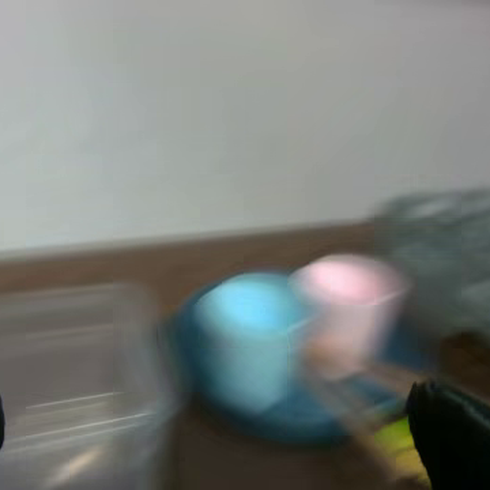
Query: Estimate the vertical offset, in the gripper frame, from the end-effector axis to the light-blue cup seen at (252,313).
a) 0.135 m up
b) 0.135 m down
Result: b)
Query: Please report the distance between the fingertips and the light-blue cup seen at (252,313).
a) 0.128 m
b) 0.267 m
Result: b)
